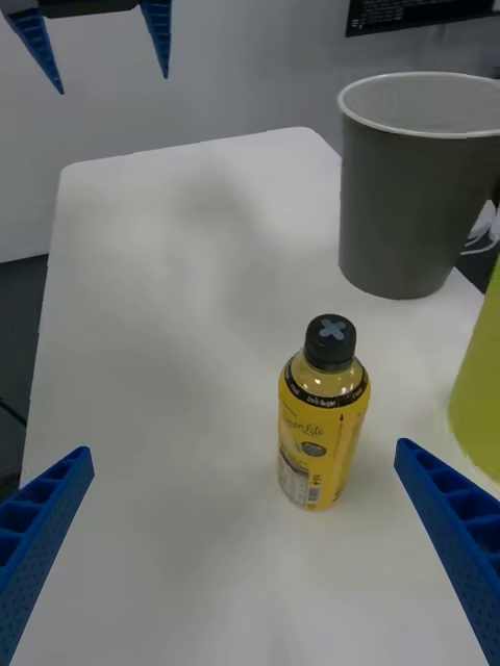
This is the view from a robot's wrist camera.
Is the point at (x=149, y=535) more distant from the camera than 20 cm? Yes.
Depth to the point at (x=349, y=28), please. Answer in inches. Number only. 55.6
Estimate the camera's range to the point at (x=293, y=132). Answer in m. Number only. 1.005
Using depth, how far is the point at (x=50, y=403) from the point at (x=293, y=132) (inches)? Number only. 33.9
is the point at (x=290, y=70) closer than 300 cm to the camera Yes.
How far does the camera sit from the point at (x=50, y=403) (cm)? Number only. 46.6
